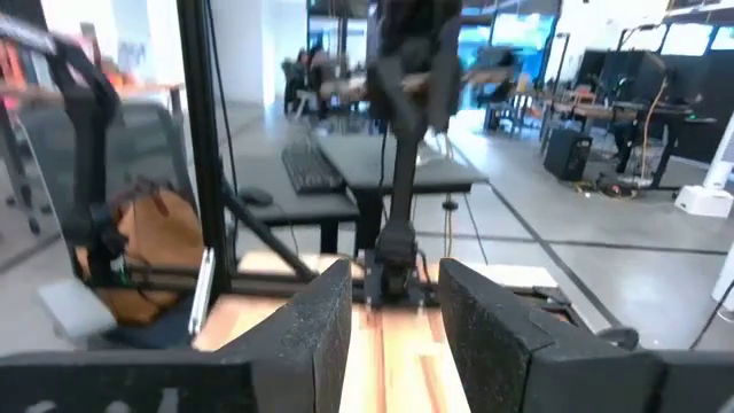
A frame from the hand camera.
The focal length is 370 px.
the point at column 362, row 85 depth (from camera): 33.6 cm
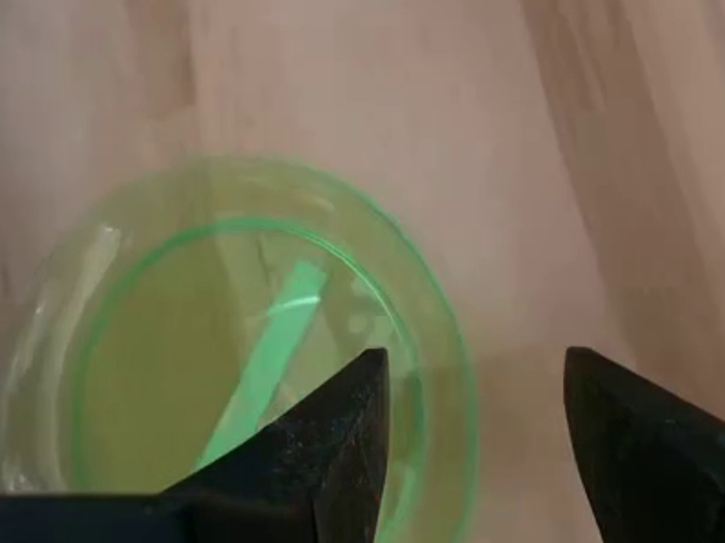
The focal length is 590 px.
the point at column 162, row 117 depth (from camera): 21.1 cm
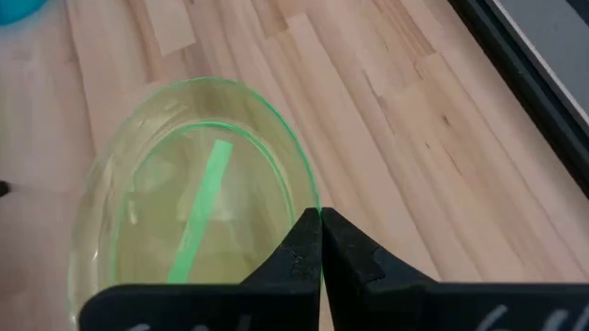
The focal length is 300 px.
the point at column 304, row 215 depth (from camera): 9.8 cm
